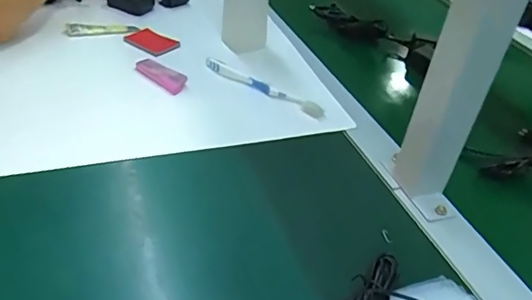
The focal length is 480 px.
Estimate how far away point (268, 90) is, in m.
0.628
